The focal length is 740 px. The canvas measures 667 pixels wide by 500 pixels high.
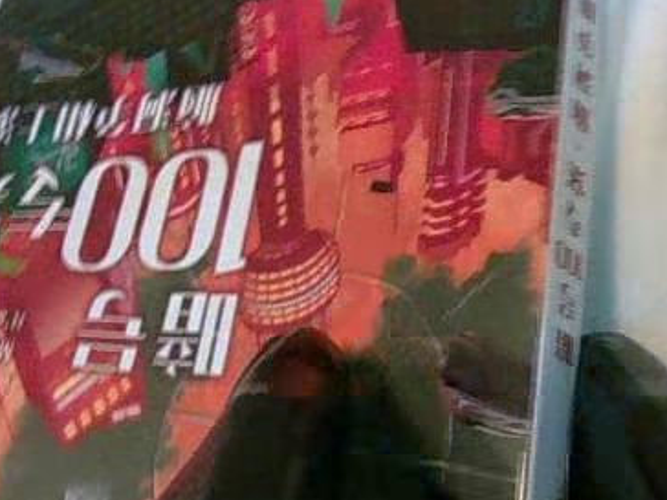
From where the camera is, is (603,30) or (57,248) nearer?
(603,30)

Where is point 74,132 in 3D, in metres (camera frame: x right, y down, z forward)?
(-0.053, -0.024, 0.158)

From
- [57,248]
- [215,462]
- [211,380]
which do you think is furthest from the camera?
[57,248]

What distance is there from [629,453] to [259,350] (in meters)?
0.060

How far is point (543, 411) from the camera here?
85mm

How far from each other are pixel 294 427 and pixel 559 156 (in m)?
0.051

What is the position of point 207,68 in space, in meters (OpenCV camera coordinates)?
(-0.023, -0.034, 0.143)

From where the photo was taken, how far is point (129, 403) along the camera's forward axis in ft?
0.411

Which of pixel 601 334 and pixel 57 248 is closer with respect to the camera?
pixel 601 334

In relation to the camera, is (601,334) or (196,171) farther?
(196,171)

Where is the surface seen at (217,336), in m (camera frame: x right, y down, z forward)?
(-0.019, 0.014, 0.121)

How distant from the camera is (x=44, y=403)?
13.4 cm

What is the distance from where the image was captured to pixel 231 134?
13.4 cm

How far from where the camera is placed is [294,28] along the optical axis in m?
0.134

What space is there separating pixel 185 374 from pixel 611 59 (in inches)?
3.22

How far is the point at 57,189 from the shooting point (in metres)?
0.153

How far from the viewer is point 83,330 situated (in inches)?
5.35

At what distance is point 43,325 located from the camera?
14.1 centimetres

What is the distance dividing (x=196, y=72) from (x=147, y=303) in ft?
0.150

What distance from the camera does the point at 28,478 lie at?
5.13 inches

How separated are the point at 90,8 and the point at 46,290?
0.216 ft

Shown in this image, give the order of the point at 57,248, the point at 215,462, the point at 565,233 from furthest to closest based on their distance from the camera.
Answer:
the point at 57,248, the point at 565,233, the point at 215,462

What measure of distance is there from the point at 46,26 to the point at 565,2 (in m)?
0.121
